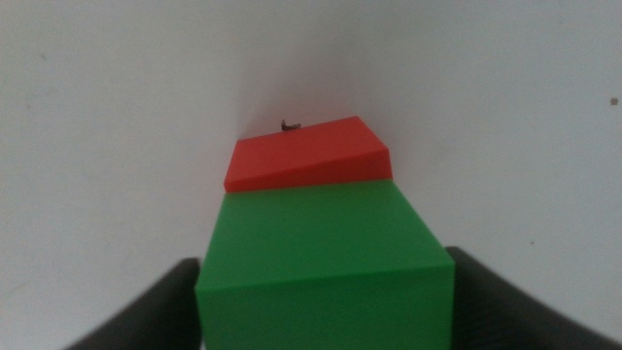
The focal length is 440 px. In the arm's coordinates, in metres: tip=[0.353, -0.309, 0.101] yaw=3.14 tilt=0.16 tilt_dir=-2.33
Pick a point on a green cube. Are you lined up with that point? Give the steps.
Green cube: pixel (326, 262)
Going straight down, the gripper lands at: (329, 282)
Error right in the picture ≈ -0.004 m
Error up in the picture ≈ 0.017 m
Picture right, in the arm's axes = (cos(yaw), sin(yaw)) = (cos(3.14), sin(3.14)) = (-1.000, 0.002)
Picture up, in the arm's axes = (-sin(yaw), cos(yaw)) = (-0.002, -1.000)
Move = error right × picture right + error up × picture up = -0.004 × (-1.000, 0.002) + 0.017 × (-0.002, -1.000) = (0.004, -0.017) m
Target = tip + move = (0.353, -0.309) + (0.004, -0.017) = (0.357, -0.326) m
Distance to move = √(0.004² + (-0.017)²) = 0.017 m
Lined up (within 0.02 m)? 0.017 < 0.02, so yes
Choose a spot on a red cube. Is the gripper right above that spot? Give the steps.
Red cube: pixel (306, 157)
Going straight down, the gripper lands at: (329, 282)
Error right in the picture ≈ -0.003 m
Error up in the picture ≈ 0.029 m
Picture right, in the arm's axes = (cos(yaw), sin(yaw)) = (cos(3.14), sin(3.14)) = (-1.000, 0.002)
Picture up, in the arm's axes = (-sin(yaw), cos(yaw)) = (-0.002, -1.000)
Move = error right × picture right + error up × picture up = -0.003 × (-1.000, 0.002) + 0.029 × (-0.002, -1.000) = (0.003, -0.029) m
Target = tip + move = (0.353, -0.309) + (0.003, -0.029) = (0.356, -0.338) m
Distance to move = √(0.003² + (-0.029)²) = 0.029 m
Lined up (within 0.02 m)? 0.029 ≥ 0.02, so no
